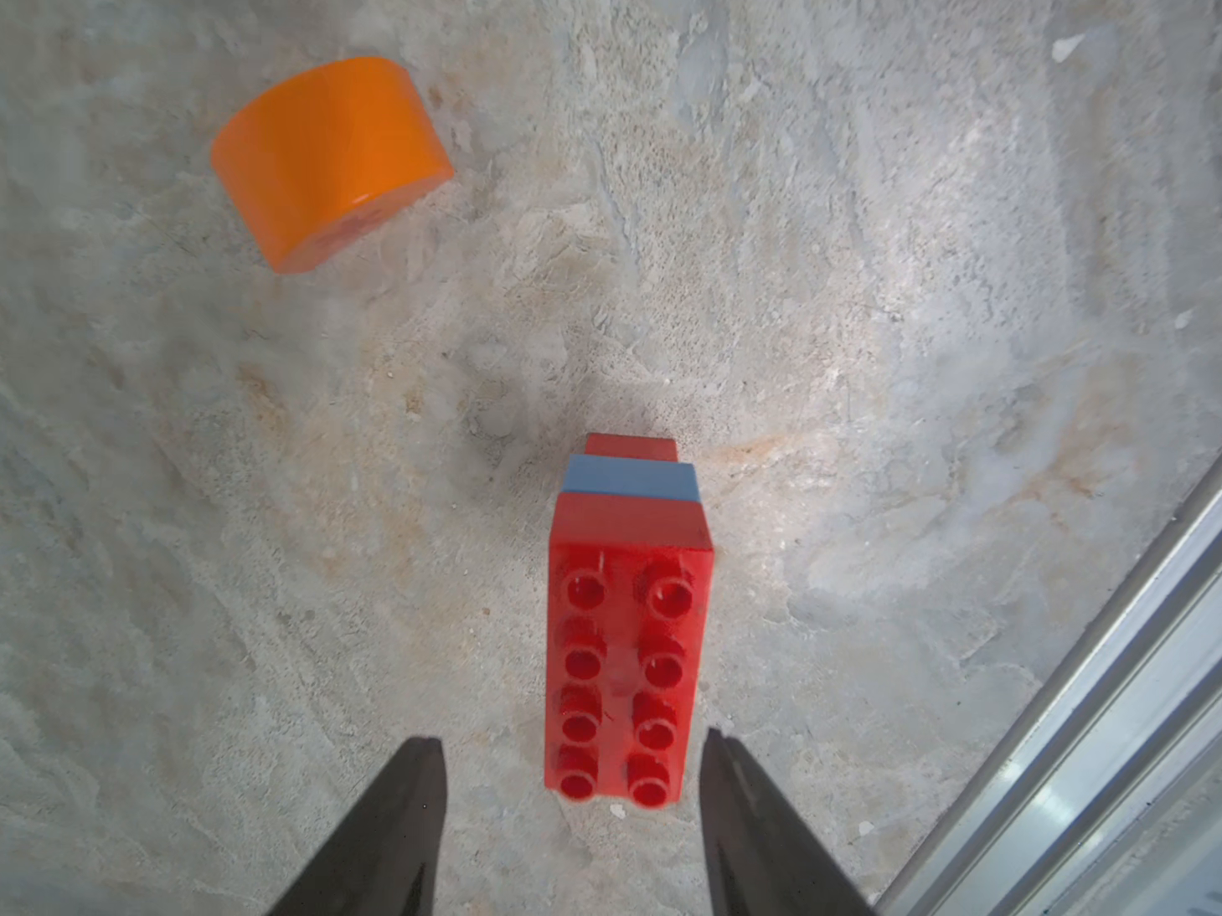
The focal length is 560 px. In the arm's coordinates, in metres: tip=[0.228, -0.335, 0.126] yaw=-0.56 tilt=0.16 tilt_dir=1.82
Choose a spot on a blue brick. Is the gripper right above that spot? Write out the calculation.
Blue brick: pixel (599, 474)
Spot straight below the gripper: (586, 671)
Offset right in the picture ≈ 0.000 m
Offset up in the picture ≈ 0.027 m
Picture right, in the arm's axes = (cos(yaw), sin(yaw)) = (cos(-0.56), sin(-0.56)) = (0.847, -0.531)
Picture up, in the arm's axes = (-sin(yaw), cos(yaw)) = (0.531, 0.847)
Move = offset right × picture right + offset up × picture up = 0.000 × (0.847, -0.531) + 0.027 × (0.531, 0.847) = (0.014, 0.023) m
Target = tip + move = (0.228, -0.335) + (0.014, 0.023) = (0.242, -0.312) m
Distance to move = √(0.014² + 0.023²) = 0.027 m
Lined up (within 0.02 m)? 0.027 ≥ 0.02, so no
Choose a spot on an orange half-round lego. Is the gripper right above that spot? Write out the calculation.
Orange half-round lego: pixel (331, 153)
Spot straight below the gripper: (586, 671)
Offset right in the picture ≈ -0.073 m
Offset up in the picture ≈ 0.095 m
Picture right, in the arm's axes = (cos(yaw), sin(yaw)) = (cos(-0.56), sin(-0.56)) = (0.847, -0.531)
Picture up, in the arm's axes = (-sin(yaw), cos(yaw)) = (0.531, 0.847)
Move = offset right × picture right + offset up × picture up = -0.073 × (0.847, -0.531) + 0.095 × (0.531, 0.847) = (-0.011, 0.119) m
Target = tip + move = (0.228, -0.335) + (-0.011, 0.119) = (0.217, -0.216) m
Distance to move = √((-0.011)² + 0.119²) = 0.120 m
Lined up (within 0.02 m)? 0.120 ≥ 0.02, so no
